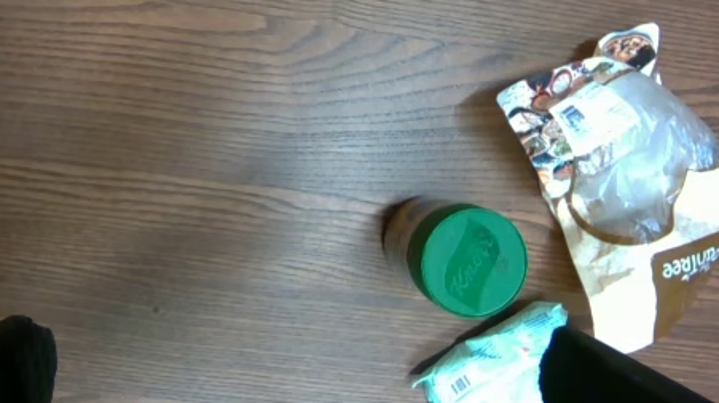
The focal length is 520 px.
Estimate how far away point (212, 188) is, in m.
0.37
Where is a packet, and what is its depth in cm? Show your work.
Location: (640, 187)
Edges: (585, 61), (687, 307)
Span in the image = sqrt((687 - 585)^2 + (307 - 61)^2) = 266 px
Actual span: about 18.5 cm
Distance = focal length * actual span / span in the image = 520 * 18.5 / 266 = 36.2 cm
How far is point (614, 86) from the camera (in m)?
0.35
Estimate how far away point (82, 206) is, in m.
0.36
